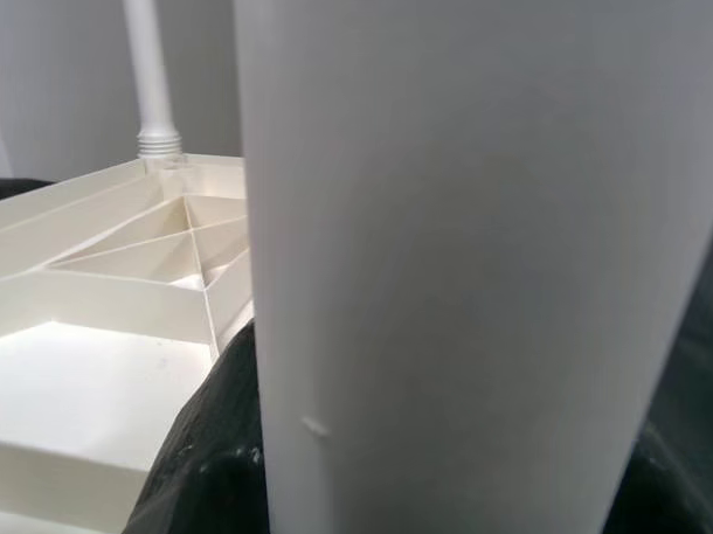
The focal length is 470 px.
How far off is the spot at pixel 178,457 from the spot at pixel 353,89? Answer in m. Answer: 0.049 m.
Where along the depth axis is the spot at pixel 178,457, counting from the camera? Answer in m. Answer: 0.059 m.
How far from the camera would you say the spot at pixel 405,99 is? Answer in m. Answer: 0.046 m.
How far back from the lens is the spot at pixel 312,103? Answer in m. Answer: 0.049 m.
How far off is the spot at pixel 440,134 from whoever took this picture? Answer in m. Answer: 0.047 m.
